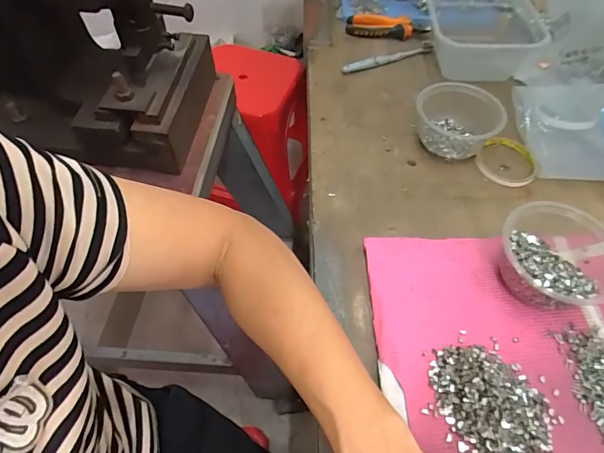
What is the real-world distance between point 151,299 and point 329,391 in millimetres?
935

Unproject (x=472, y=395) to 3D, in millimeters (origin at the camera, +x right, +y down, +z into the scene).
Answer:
(148, 146, 346)

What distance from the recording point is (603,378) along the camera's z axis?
0.36m

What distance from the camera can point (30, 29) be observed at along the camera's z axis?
483 millimetres

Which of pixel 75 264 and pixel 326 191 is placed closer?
pixel 75 264

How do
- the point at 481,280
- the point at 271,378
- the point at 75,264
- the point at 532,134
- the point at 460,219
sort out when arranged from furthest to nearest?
the point at 271,378
the point at 532,134
the point at 460,219
the point at 481,280
the point at 75,264

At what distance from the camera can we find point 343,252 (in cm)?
46.8

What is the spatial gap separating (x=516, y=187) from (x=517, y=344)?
0.22 m

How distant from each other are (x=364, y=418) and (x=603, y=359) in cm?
26.6

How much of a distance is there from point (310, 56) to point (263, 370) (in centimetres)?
65.4

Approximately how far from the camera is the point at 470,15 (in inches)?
28.28

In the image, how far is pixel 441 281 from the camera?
43.0cm

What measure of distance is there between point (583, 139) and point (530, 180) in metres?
0.11

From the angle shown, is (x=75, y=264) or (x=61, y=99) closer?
(x=75, y=264)

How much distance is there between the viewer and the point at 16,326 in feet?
0.74

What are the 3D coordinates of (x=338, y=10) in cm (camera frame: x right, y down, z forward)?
(7.1, -40.7, 76.6)

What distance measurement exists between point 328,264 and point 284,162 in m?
0.76

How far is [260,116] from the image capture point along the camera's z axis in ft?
3.32

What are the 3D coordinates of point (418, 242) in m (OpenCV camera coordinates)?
(0.134, 0.018, 0.460)

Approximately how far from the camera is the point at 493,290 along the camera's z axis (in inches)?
16.67

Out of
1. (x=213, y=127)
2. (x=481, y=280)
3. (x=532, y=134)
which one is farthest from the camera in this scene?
(x=213, y=127)

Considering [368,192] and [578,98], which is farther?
[578,98]

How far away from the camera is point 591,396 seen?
1.164 ft
